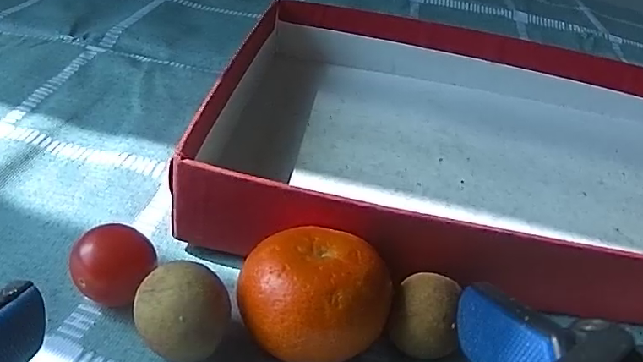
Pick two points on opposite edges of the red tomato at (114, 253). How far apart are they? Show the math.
True size ≈ 2.6 cm
Opposite edges: (87, 297), (132, 227)
Size in pixels = √((132 - 87)² + (297 - 227)²) = 83 px
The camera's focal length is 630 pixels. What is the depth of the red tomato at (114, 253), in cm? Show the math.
Distance from the camera = focal length × true size / size in pixels = 630 × 2.6 / 83 = 19.7 cm
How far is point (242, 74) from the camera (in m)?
0.292
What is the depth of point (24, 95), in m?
0.300
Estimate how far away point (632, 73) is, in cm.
33.6
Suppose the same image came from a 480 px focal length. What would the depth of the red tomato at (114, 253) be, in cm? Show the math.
Distance from the camera = focal length × true size / size in pixels = 480 × 2.6 / 83 = 15.0 cm
